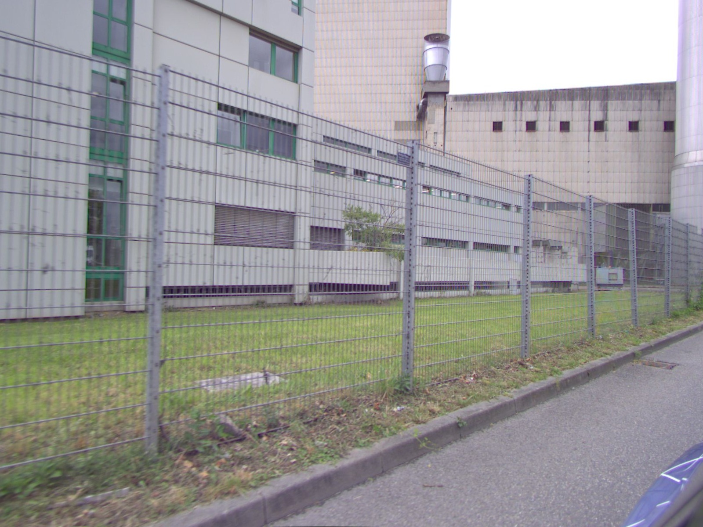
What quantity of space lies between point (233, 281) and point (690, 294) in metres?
15.3

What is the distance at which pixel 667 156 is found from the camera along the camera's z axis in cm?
6779

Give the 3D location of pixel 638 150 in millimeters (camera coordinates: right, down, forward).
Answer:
(42720, -16245, 67935)

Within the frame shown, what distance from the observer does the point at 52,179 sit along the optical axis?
12938 mm

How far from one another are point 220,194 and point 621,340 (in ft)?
47.6

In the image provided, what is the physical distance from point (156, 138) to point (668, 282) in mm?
12332

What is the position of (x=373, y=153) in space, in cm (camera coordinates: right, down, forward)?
(19, -96, 399)

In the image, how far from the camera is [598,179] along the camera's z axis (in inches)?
2679

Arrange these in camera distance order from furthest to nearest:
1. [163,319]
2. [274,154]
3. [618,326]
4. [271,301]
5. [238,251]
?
[271,301] → [238,251] → [163,319] → [618,326] → [274,154]

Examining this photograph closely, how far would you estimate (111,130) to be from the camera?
2510 millimetres

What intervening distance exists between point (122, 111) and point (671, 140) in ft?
273

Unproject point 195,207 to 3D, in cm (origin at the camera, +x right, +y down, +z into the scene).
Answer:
(-617, -214, 1688)

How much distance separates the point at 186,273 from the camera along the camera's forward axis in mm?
16676

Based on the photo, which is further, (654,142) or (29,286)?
(654,142)

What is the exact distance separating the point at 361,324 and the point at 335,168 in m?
4.76

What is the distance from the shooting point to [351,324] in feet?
26.2

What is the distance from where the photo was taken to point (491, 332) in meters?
7.94

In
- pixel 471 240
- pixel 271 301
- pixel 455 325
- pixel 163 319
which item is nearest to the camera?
pixel 455 325

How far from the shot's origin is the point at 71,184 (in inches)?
523

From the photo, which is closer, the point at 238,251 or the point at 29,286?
the point at 29,286

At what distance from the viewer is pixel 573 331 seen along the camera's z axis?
28.5 ft

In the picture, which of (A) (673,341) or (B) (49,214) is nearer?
(A) (673,341)

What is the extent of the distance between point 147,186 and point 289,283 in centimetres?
744
